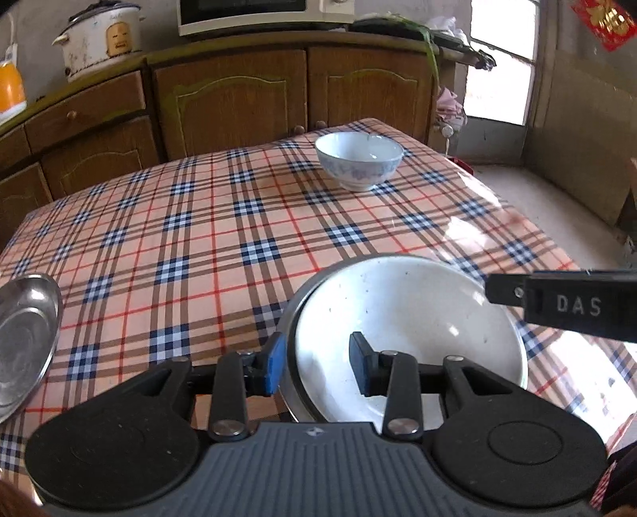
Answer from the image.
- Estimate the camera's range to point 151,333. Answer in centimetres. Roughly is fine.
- Somewhere near 23 cm.
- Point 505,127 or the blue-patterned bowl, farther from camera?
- Point 505,127 is the more distant one.
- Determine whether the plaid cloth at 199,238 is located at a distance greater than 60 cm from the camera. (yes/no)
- No
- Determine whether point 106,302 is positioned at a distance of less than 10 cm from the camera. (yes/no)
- No
